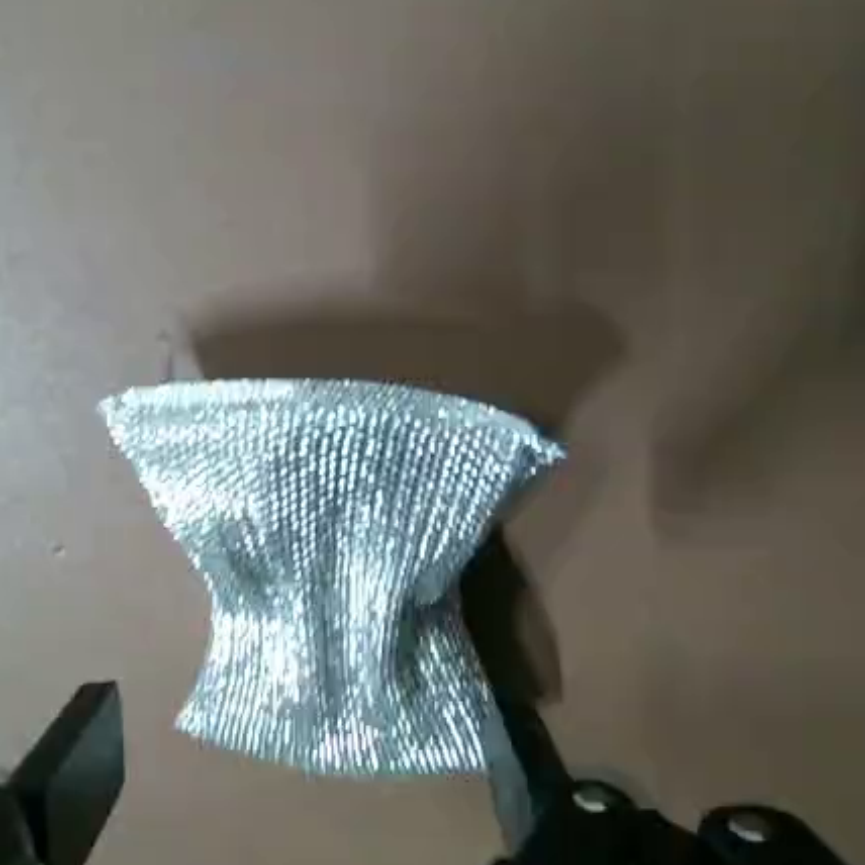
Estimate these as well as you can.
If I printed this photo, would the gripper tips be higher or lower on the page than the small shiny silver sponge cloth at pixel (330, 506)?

lower

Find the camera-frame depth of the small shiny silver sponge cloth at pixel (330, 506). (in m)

approx. 0.157 m

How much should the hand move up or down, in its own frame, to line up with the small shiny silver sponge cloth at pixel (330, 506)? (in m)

up 0.039 m

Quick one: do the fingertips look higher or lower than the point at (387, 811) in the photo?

higher

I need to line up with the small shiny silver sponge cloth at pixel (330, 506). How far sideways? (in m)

right 0.004 m

